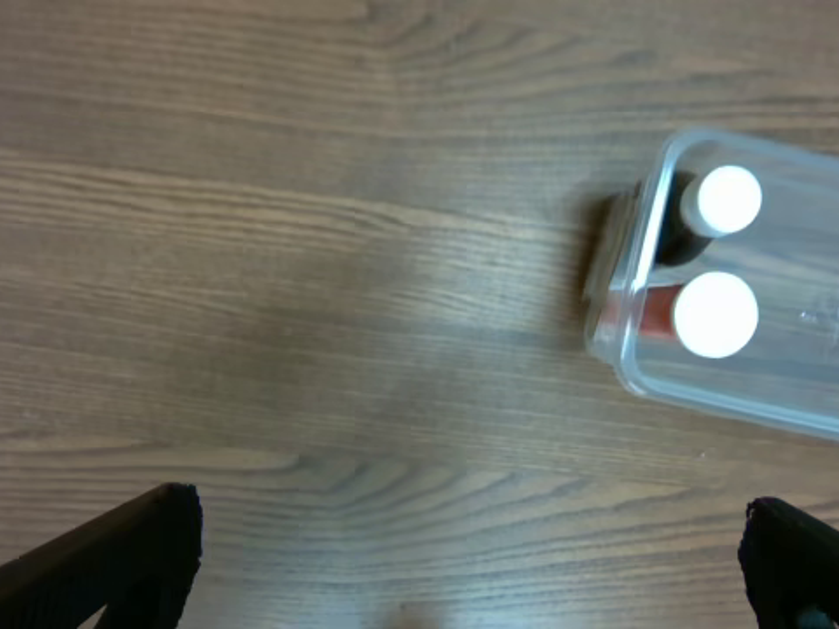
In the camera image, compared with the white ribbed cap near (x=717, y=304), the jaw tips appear lower.
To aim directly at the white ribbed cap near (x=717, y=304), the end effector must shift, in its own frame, down.
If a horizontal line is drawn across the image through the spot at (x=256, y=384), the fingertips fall below it.
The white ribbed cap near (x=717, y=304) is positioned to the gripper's right.
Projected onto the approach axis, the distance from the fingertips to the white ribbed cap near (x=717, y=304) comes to 13.4 centimetres.
